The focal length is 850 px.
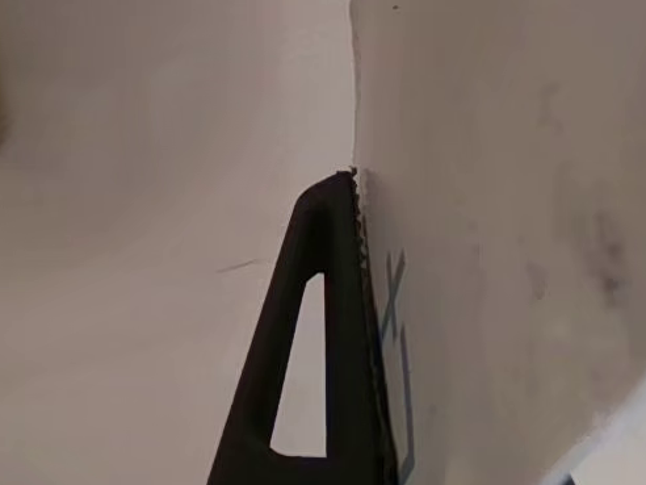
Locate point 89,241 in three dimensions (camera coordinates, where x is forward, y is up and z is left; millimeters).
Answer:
(203, 0, 57)

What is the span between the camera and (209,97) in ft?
0.53

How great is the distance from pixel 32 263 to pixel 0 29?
7.4cm

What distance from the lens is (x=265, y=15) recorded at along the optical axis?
0.473 feet

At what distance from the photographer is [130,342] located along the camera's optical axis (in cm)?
23.6

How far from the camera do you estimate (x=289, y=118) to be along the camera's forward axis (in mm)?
162

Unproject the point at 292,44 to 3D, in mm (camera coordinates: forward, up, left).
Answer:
(149, 35, 6)

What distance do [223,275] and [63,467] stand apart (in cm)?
15.5

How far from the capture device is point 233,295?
0.694 ft

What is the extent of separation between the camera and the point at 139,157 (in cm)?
17.8

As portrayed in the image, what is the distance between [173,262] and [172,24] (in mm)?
70

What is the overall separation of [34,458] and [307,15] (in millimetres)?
234

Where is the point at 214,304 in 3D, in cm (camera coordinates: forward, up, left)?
(21.5, -1.6, 2.9)

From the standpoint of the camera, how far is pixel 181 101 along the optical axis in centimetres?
16.4

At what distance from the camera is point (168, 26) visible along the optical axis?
0.492 ft

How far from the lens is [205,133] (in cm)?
16.9
